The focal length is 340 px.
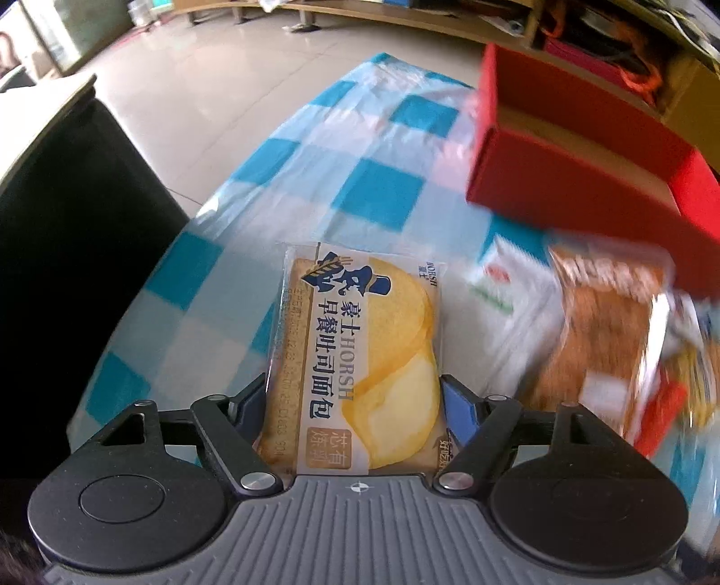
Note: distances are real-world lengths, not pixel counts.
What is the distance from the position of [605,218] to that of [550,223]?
0.04 metres

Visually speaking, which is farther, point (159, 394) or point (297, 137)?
point (297, 137)

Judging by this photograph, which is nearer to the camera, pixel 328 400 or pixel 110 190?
pixel 328 400

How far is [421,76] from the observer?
308 mm

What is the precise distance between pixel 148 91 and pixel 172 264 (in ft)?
3.67

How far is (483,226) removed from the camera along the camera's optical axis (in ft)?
0.74

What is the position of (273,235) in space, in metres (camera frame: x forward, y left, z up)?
(0.228, 0.061, 0.049)

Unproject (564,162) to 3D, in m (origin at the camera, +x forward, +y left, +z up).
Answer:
(0.159, -0.121, 0.084)

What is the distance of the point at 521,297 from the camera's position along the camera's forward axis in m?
0.20

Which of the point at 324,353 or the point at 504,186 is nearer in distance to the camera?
the point at 324,353

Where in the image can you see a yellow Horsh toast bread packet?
(360,356)

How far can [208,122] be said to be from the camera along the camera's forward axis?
69.8 cm

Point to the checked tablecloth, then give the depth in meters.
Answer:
(315, 149), 0.256 meters

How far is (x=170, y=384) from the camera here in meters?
0.20

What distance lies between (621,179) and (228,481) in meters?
0.24

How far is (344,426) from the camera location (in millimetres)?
117

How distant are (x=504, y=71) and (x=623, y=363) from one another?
0.29 metres

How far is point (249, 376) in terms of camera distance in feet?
0.64

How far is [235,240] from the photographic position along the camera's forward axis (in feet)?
0.75

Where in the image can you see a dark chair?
(68, 234)
